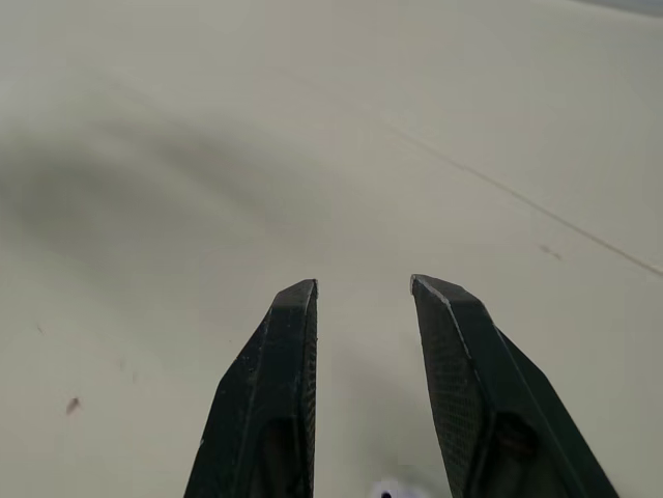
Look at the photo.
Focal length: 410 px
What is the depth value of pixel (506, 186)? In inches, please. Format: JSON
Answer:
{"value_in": 9.1}
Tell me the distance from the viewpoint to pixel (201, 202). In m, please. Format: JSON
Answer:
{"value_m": 0.221}
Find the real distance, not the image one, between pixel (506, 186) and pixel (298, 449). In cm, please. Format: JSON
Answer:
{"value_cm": 21.1}
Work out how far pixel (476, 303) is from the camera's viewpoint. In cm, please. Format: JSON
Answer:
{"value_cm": 7.5}
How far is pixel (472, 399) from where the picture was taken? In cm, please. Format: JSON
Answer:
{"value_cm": 6.3}
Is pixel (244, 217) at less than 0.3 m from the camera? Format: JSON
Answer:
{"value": true}
